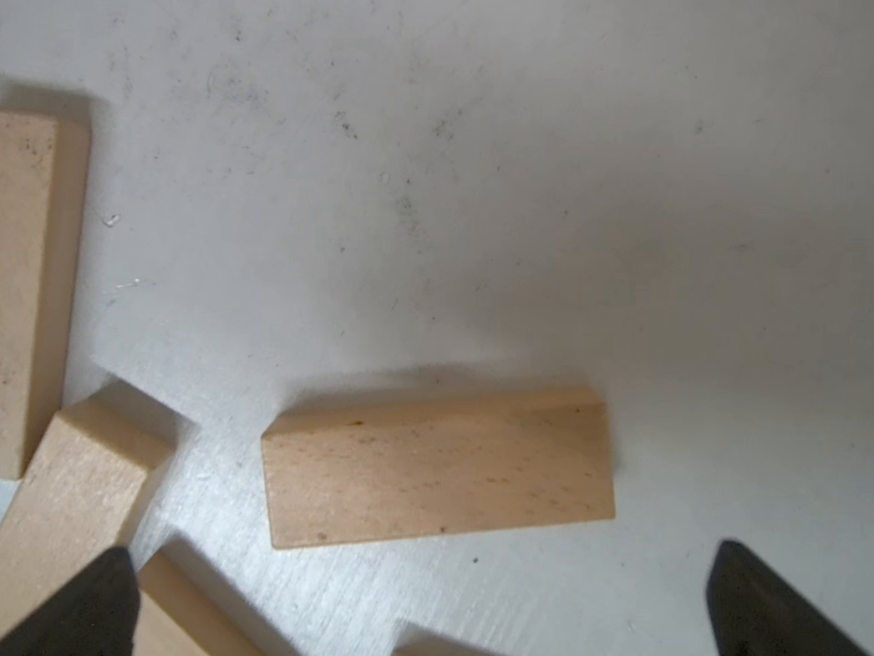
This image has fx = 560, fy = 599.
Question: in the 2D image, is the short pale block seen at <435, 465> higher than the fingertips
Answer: yes

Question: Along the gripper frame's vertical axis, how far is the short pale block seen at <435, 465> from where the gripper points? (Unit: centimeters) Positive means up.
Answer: -2.5

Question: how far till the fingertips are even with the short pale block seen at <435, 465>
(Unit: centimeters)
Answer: 5.1

